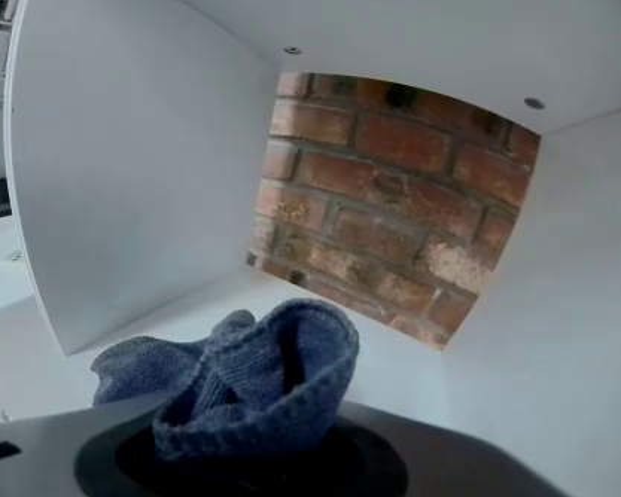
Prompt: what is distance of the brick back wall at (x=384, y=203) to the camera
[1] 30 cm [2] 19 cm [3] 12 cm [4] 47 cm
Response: 1

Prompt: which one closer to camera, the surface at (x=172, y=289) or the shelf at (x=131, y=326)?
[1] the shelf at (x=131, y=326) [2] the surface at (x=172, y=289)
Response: 1

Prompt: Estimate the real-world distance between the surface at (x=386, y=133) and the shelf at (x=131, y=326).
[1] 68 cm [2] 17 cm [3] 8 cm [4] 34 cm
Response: 4

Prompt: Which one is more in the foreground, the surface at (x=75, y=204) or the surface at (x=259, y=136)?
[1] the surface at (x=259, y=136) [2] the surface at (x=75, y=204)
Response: 2

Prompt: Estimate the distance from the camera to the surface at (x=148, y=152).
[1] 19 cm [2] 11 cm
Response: 2

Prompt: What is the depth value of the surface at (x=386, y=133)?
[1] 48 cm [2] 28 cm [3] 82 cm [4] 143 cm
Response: 2

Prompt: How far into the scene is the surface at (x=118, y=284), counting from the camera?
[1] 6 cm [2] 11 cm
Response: 2

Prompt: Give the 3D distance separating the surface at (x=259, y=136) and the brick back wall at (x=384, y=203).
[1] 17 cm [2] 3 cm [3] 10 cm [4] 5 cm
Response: 1

